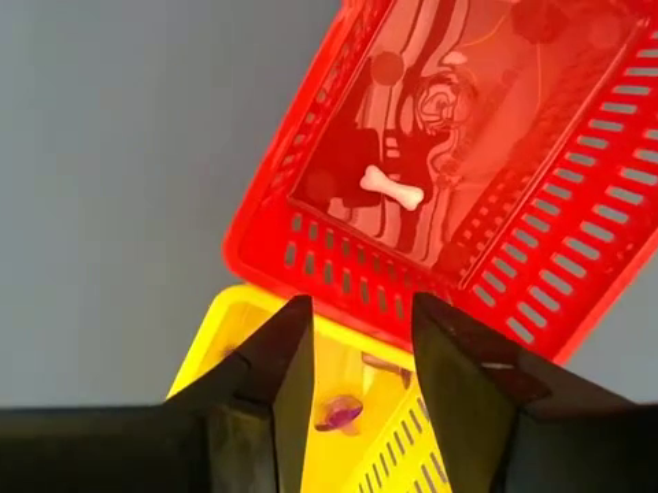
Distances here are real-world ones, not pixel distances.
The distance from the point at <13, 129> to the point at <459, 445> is 18 centimetres.
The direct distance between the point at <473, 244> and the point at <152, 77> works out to 14 centimetres.
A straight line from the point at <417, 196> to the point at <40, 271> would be 16 centimetres long.
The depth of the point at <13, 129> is 16 centimetres.
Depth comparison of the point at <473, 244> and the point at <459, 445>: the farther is the point at <473, 244>.
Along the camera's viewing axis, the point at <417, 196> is 18 centimetres out.
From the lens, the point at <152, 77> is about 16 centimetres away.
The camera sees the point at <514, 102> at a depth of 17 centimetres.
